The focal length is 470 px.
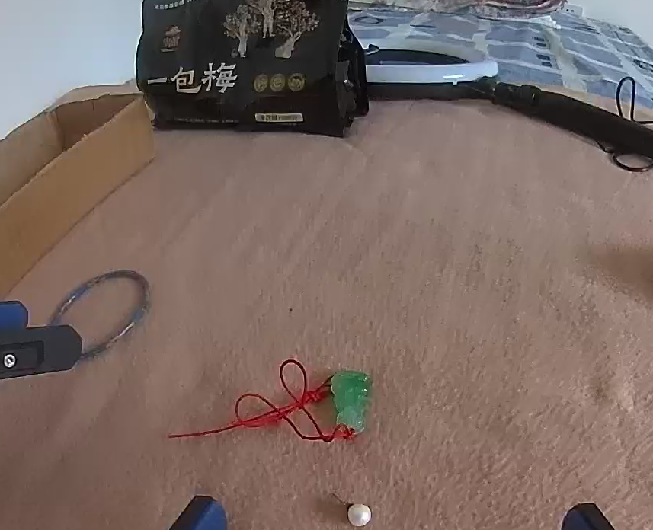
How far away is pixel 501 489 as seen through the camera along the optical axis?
0.154 metres

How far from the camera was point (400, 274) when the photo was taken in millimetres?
252

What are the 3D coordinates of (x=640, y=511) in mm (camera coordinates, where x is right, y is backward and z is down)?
(123, -135, 92)

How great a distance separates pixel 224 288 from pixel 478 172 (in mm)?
204

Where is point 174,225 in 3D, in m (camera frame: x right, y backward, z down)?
(-0.106, -0.319, -0.031)

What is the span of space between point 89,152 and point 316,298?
235 millimetres

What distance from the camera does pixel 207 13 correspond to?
401mm

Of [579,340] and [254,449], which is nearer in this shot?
[254,449]

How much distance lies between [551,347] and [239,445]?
0.150 metres

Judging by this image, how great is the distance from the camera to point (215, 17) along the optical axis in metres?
0.400

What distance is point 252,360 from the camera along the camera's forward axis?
216 mm

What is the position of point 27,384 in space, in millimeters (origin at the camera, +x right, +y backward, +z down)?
(-174, -224, 56)

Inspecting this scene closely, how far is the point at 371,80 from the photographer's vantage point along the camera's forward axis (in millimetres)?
445

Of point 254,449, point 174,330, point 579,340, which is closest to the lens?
point 254,449

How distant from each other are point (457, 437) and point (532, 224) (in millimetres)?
165

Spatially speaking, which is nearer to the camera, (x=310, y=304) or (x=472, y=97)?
(x=310, y=304)

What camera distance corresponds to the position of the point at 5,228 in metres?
0.275

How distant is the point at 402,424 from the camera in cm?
18.1

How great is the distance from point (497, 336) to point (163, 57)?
0.421 metres

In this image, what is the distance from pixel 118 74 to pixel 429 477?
871 mm

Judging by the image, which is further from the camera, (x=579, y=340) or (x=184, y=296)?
(x=184, y=296)

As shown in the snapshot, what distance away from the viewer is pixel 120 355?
230 millimetres

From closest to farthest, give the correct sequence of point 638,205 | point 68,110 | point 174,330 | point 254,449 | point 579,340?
point 254,449 < point 579,340 < point 174,330 < point 638,205 < point 68,110
